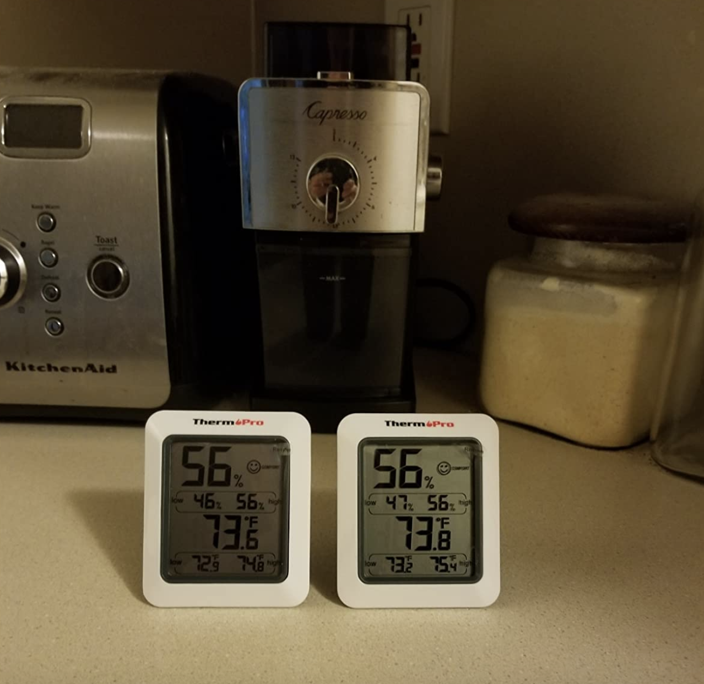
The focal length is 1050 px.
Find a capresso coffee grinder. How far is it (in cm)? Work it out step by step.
Location: (335, 217)
Opposite edges: (335, 26), (335, 428)
Span in pixels = 428 - 26 = 402 px
True span: about 24.0 cm
Depth = focal length * true span / span in pixels = 1050 * 24.0 / 402 = 62.7 cm
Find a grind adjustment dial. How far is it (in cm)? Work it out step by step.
Location: (332, 185)
Opposite edges: (332, 156), (333, 223)
Span in pixels = sqrt((333 - 332)^2 + (223 - 156)^2) = 67 px
True span: about 3.9 cm
Depth = focal length * true span / span in pixels = 1050 * 3.9 / 67 = 61.1 cm
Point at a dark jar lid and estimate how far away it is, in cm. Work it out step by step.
Location: (602, 218)
Opposite edges: (509, 215), (687, 221)
Span in pixels = sqrt((687 - 509)^2 + (221 - 215)^2) = 178 px
True span: about 10.8 cm
Depth = focal length * true span / span in pixels = 1050 * 10.8 / 178 = 63.7 cm
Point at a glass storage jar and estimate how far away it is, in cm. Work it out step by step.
Location: (583, 316)
Opposite edges: (551, 430), (617, 196)
Span in pixels = sqrt((617 - 551)^2 + (430 - 196)^2) = 243 px
True span: about 15.1 cm
Depth = focal length * true span / span in pixels = 1050 * 15.1 / 243 = 65.2 cm
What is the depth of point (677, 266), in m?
0.667
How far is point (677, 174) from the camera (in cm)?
70.5
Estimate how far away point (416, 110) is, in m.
0.602
